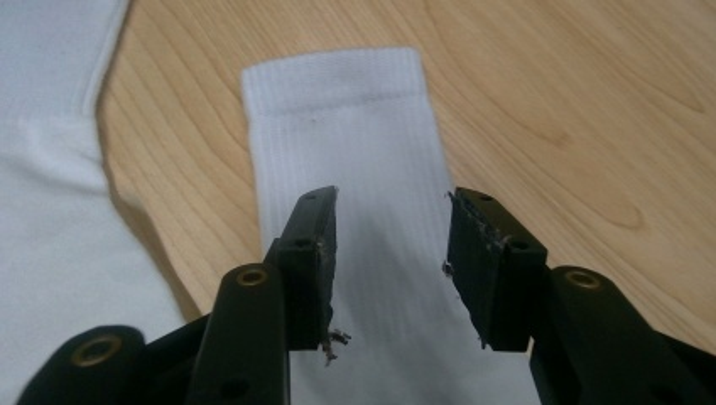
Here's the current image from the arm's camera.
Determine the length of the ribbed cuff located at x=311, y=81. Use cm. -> 7.2
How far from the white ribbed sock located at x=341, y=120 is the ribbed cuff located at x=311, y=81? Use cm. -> 2.1
